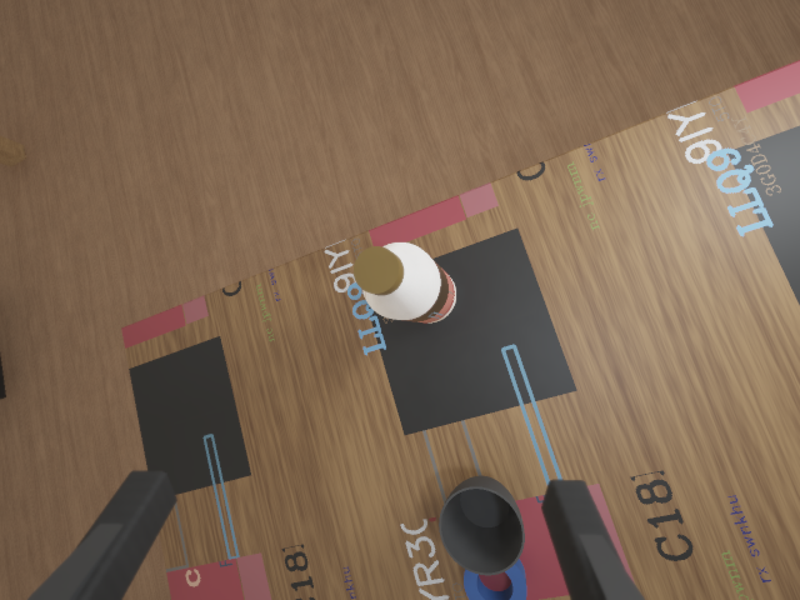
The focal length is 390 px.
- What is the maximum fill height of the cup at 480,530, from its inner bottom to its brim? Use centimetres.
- 5 cm
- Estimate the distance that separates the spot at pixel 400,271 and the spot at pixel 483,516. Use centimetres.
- 27 cm
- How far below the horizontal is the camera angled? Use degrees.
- 74 deg
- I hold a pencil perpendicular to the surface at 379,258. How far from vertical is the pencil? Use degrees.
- 0 deg
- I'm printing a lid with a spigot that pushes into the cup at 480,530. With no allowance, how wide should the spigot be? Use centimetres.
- 7 cm
